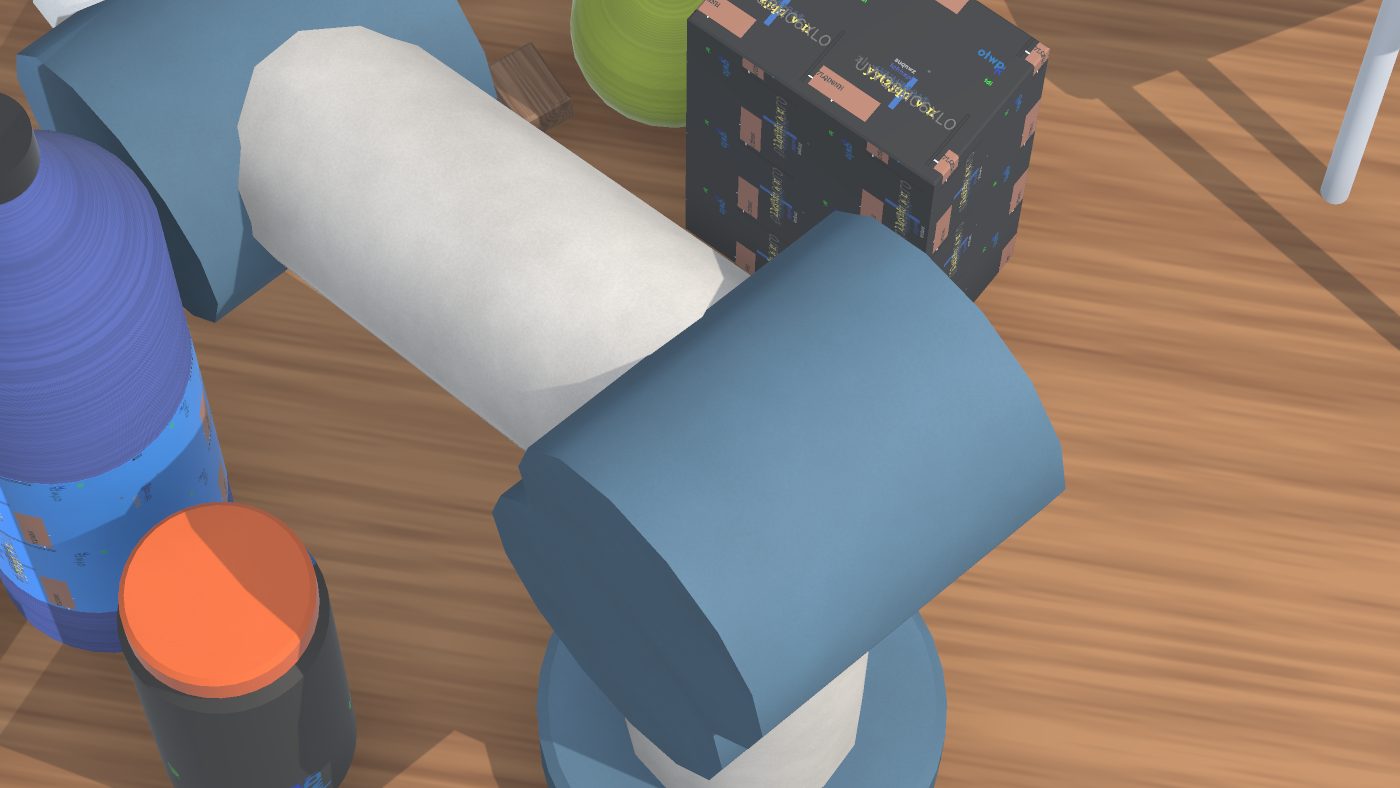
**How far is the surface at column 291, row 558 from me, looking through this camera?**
4.1 feet

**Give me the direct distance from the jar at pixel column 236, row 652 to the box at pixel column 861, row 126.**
0.9 feet

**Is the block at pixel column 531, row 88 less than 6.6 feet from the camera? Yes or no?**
yes

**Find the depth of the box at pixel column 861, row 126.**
4.3 feet

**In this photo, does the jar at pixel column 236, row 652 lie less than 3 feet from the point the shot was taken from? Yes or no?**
no

